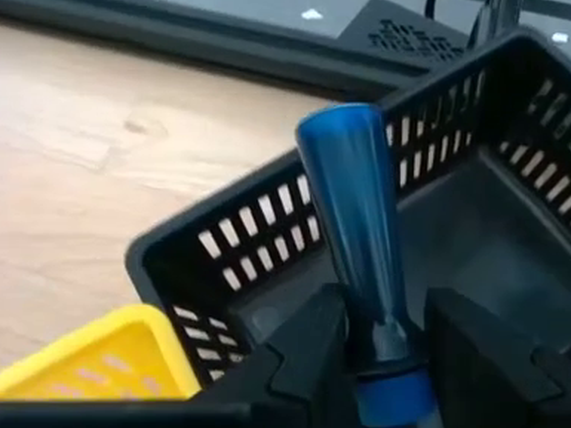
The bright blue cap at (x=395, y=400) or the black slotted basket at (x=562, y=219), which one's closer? bright blue cap
